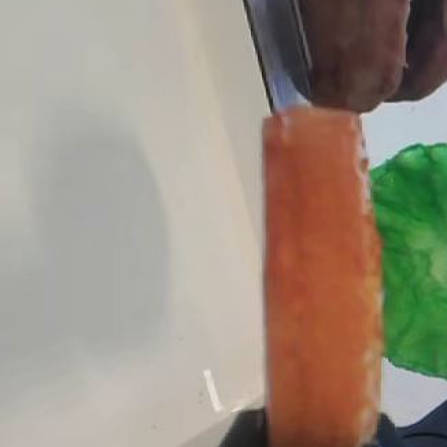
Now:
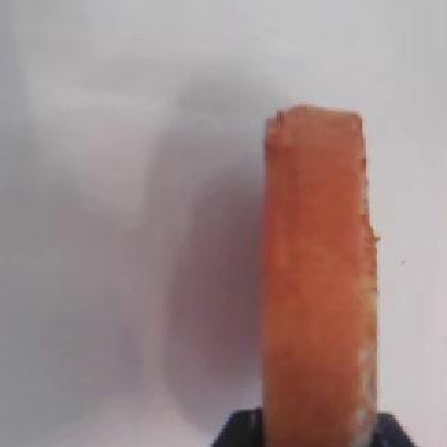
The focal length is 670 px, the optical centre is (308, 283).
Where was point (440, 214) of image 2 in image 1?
[203, 163]
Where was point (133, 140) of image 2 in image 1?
out of view
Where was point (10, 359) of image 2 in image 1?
out of view
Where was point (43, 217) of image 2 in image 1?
out of view
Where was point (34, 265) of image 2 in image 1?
out of view
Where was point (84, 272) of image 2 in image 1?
out of view
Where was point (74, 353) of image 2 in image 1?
out of view
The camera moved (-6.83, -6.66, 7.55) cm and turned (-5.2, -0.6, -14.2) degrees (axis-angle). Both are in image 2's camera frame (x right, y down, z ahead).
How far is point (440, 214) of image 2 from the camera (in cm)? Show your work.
Match in image 1: (203, 163)
Lens distortion: small
Corrected for the turn = (203, 163) rotated by (5.2, 0.6, 14.2) degrees = (249, 78)
Parallax in x = 249 - 440 = -191 px
Pixels from centre = 249 - 308 = -59 px
Depth = (focal length · move right - pixels from centre · move ahead) / parallax = (670 · (-6.83) - (-59) · 7.55) / (-191) = (-4576.1 - (-445.45)) / (-191) = -4130.65 / (-191) = 21.6 cm
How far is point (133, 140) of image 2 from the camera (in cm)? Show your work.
Match in image 1: out of view, so can't triangulate
Depth by eye ≈ 14.6 cm
